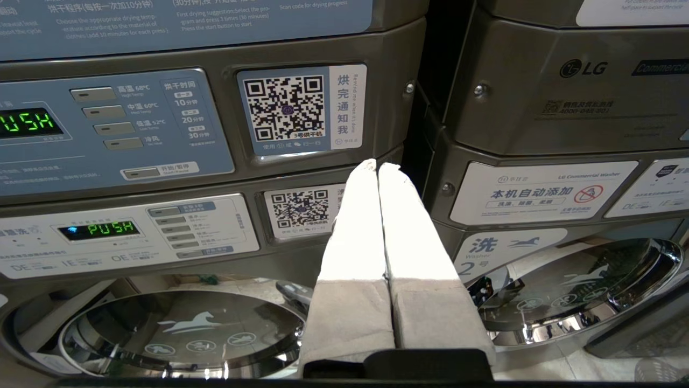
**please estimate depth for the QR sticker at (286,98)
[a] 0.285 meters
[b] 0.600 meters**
a

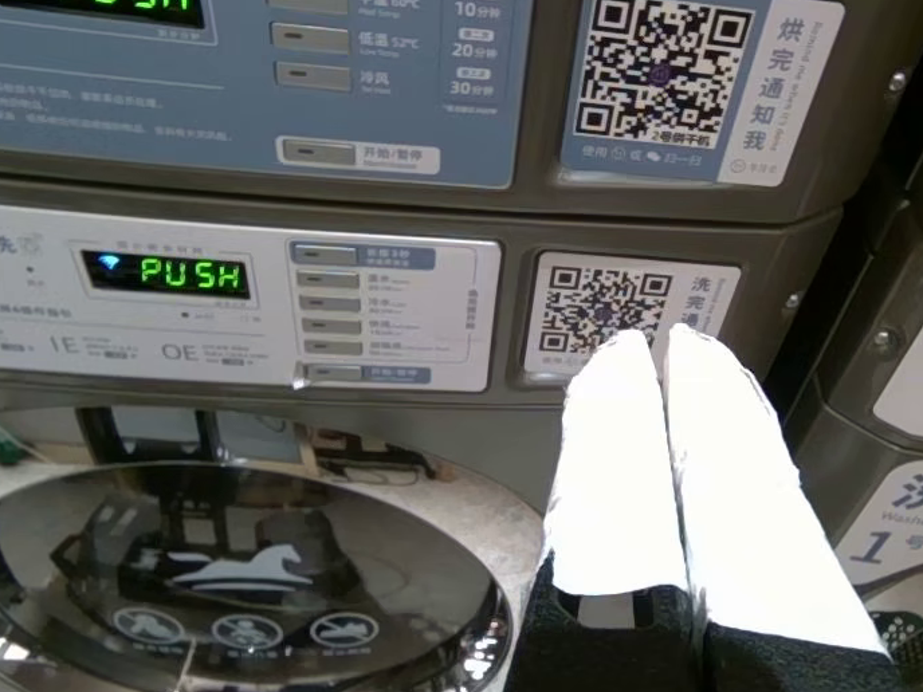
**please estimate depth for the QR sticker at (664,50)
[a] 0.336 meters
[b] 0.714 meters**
a

